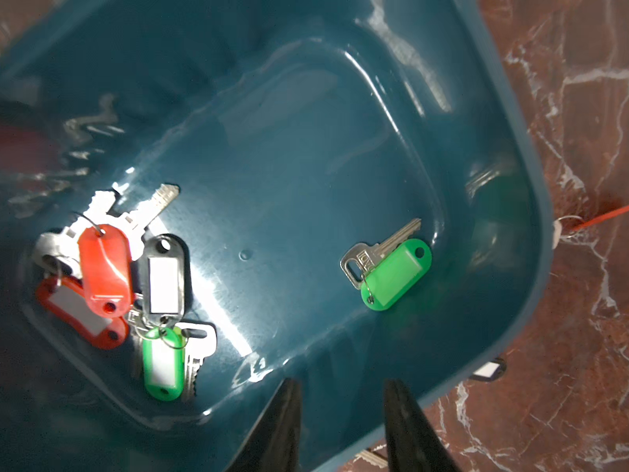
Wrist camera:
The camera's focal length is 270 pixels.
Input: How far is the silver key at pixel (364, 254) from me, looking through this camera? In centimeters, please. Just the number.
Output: 15.6
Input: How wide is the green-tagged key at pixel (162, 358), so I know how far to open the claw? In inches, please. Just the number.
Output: 0.9
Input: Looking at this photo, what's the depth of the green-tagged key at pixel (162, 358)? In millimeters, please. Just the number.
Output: 155
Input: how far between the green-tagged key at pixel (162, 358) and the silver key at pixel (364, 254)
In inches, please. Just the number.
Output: 5.1
